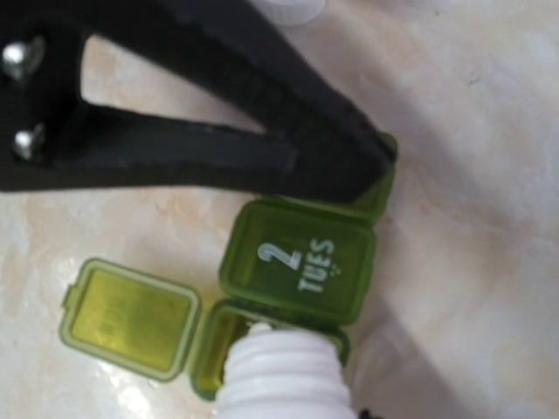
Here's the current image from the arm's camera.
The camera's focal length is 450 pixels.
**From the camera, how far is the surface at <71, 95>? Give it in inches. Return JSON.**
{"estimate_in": 3.0}

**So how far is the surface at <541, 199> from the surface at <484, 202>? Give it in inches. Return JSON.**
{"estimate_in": 0.8}

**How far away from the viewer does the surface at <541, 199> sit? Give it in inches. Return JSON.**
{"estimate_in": 5.5}

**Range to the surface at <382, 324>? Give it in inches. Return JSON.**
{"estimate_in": 5.3}

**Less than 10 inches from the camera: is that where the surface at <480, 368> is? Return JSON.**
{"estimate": true}

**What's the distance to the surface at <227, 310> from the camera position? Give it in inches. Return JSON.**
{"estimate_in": 4.8}

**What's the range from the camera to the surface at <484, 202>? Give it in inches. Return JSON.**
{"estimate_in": 5.6}

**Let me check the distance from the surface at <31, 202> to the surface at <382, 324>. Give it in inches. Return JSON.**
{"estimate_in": 5.5}

